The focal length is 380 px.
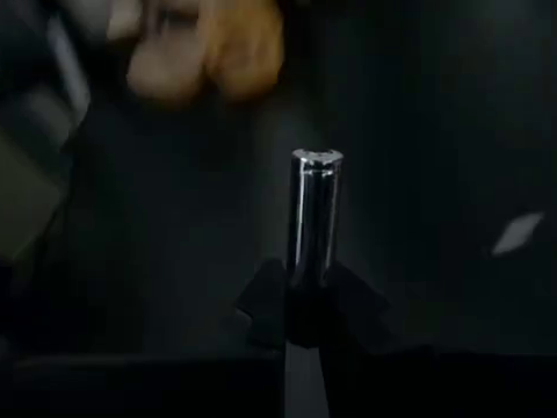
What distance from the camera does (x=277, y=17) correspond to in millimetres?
584

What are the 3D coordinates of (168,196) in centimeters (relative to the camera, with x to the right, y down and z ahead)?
(-14.9, -1.6, 50.5)

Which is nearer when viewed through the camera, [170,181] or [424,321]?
[424,321]

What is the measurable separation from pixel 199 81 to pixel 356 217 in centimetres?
33.5

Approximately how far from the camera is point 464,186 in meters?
0.42

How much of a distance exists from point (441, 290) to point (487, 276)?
4.5 cm

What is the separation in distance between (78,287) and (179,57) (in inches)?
14.76

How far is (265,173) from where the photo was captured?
1.596ft

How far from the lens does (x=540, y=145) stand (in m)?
0.42

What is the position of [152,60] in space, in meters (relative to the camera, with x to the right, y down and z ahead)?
(-0.205, -0.241, 0.601)

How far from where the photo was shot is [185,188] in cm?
50.5

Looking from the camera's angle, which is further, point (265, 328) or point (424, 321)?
point (424, 321)

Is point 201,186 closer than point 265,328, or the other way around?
point 265,328

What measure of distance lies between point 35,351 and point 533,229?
0.57 meters

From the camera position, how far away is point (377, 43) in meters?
0.55

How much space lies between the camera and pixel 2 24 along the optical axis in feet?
2.18

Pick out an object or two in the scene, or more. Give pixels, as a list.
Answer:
- silver battery (313,215)

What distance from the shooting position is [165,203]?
0.50 meters
